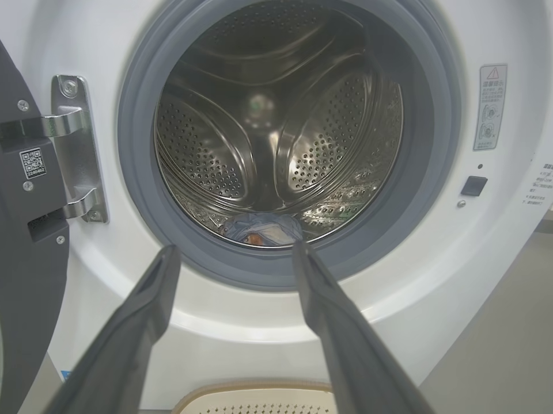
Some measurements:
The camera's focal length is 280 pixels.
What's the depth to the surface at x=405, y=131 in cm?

31.7 centimeters

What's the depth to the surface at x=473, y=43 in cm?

24.1 centimeters

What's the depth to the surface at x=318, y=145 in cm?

61.4 centimeters

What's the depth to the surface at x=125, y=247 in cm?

29.1 centimeters

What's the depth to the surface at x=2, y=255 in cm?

17.3 centimeters

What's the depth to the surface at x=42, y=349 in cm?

23.8 centimeters

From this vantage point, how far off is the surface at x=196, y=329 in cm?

35.7 centimeters

